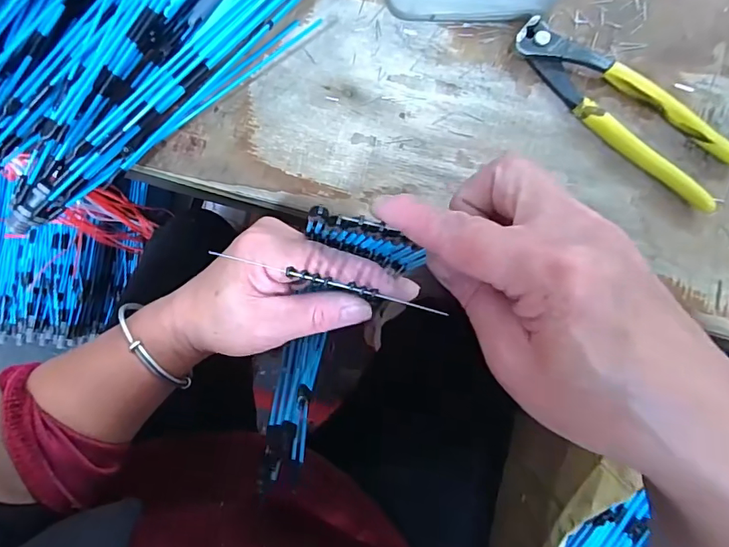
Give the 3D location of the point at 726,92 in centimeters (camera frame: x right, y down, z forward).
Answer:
(24.3, -12.6, 37.2)

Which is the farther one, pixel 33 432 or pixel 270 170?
pixel 270 170

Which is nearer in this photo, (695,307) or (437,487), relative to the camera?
(695,307)

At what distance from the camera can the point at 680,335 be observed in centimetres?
16.7

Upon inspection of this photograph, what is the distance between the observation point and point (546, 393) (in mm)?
173

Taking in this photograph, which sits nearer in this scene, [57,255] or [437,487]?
[437,487]

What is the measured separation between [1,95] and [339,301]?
0.775 ft

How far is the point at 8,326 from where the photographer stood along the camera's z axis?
716 mm

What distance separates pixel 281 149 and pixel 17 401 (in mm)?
215

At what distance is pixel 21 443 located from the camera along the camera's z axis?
0.235 m

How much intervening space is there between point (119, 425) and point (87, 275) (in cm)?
47.2

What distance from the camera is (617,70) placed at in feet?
1.131

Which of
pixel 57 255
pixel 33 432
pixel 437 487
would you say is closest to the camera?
pixel 33 432

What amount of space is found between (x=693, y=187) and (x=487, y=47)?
15.8 cm

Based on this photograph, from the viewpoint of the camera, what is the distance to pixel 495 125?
344 millimetres

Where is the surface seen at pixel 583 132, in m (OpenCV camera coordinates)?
(0.143, -0.096, 0.350)

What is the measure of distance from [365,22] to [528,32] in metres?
0.108

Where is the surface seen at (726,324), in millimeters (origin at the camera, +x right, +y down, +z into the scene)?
(222, 30, 348)

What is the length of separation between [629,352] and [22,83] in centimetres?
33.0

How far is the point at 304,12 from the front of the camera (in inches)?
13.07

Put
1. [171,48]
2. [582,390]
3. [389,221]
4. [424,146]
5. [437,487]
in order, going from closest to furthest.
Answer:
[582,390] → [389,221] → [171,48] → [424,146] → [437,487]

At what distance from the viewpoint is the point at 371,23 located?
0.338 m

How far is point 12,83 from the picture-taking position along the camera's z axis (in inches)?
10.11
